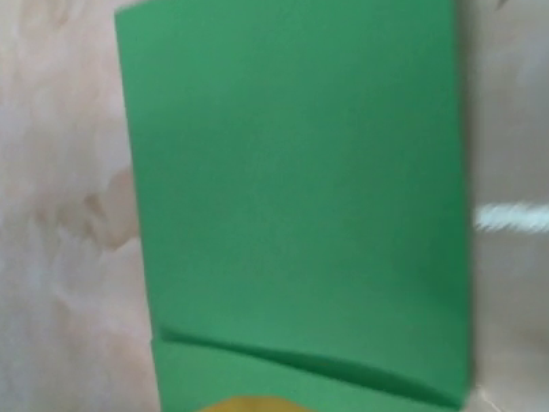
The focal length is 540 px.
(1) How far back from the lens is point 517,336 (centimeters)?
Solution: About 10.5 cm.
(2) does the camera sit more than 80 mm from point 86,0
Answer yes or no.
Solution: Yes.
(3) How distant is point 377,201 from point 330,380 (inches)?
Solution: About 1.8 in.
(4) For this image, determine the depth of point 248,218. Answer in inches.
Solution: About 5.7 in.
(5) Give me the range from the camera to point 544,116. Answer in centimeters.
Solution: About 10.1 cm.
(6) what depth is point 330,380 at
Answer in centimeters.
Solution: About 13.0 cm.
